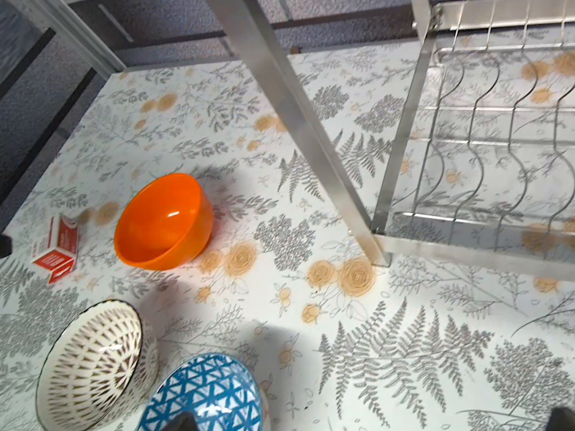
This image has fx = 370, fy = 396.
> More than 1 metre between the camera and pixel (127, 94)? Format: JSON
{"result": false}
